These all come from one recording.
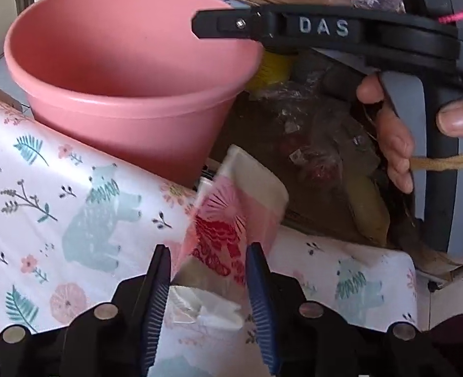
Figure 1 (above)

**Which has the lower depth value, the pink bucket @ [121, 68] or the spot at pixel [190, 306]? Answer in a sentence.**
The nearer one is the spot at pixel [190, 306].

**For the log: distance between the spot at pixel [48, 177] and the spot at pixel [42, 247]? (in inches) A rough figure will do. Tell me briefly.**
Close to 2 inches.

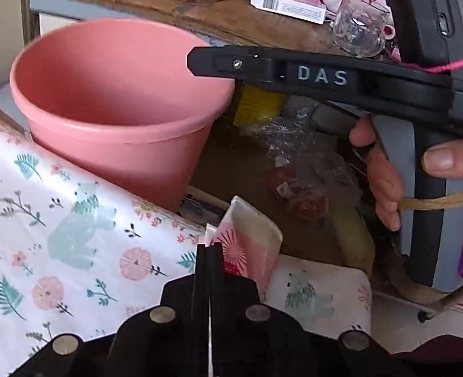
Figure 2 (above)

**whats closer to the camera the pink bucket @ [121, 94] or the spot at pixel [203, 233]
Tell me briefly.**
the spot at pixel [203, 233]

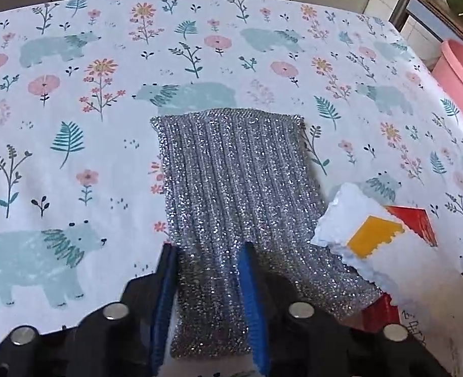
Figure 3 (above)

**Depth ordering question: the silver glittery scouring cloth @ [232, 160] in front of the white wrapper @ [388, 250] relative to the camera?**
No.

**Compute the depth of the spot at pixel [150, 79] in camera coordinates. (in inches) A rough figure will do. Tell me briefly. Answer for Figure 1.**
15 inches.

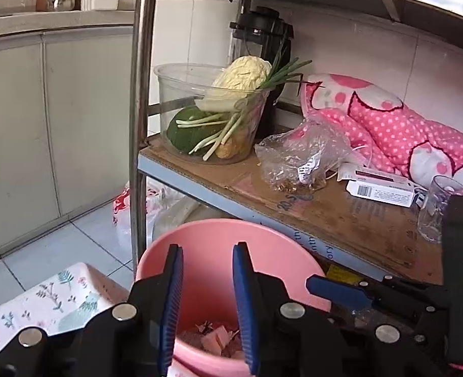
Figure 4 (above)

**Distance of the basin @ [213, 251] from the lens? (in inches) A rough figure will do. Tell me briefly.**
Roughly 18 inches.

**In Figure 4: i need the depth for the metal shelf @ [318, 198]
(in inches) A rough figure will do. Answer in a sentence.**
I'd estimate 20 inches.

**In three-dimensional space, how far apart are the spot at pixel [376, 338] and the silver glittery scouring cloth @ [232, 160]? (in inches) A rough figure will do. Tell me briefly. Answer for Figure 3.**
Just about 4 inches.

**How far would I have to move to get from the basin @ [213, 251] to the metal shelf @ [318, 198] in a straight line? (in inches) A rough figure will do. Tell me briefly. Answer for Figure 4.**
Straight line: 8 inches.

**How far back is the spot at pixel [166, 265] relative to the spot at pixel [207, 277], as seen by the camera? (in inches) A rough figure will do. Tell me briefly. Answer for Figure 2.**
Looks like 4 inches.

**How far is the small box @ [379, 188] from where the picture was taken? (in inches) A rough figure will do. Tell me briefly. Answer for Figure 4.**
Somewhere near 21 inches.

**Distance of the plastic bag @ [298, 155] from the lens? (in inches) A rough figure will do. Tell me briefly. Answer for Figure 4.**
Looks like 20 inches.

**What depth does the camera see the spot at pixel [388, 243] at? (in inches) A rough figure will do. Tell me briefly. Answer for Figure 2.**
Looks like 27 inches.

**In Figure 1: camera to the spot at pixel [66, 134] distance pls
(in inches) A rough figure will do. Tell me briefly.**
8 inches or so.

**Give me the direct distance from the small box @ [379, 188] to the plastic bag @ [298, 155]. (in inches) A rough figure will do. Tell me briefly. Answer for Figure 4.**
roughly 7 inches

